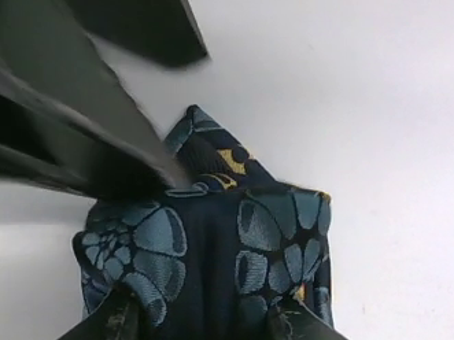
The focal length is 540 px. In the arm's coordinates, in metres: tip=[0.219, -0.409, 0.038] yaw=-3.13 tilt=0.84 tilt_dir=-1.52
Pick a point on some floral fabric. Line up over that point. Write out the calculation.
Floral fabric: at (210, 254)
Where the gripper would land: (203, 271)
Error right in the image ≈ 0.004 m
Error up in the image ≈ 0.011 m
Image right, in the arm's axes = (cos(yaw), sin(yaw)) = (cos(-3.13), sin(-3.13)) = (-1.000, -0.012)
Image up, in the arm's axes = (-sin(yaw), cos(yaw)) = (0.012, -1.000)
Move = error right × image right + error up × image up = 0.004 × (-1.000, -0.012) + 0.011 × (0.012, -1.000) = (-0.004, -0.011) m
New position = tip + move = (0.219, -0.409) + (-0.004, -0.011) = (0.215, -0.420) m
Distance to move = √((-0.004)² + (-0.011)²) = 0.012 m
Lined up before moving (within 0.02 m)? 0.012 < 0.02, so yes
